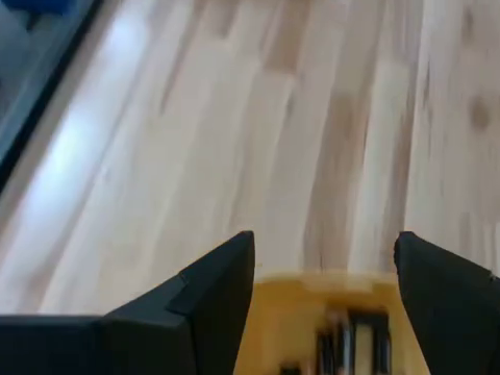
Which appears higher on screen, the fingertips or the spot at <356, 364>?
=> The fingertips
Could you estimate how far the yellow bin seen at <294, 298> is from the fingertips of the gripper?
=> About 0.161 m
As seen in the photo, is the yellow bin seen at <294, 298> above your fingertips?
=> No
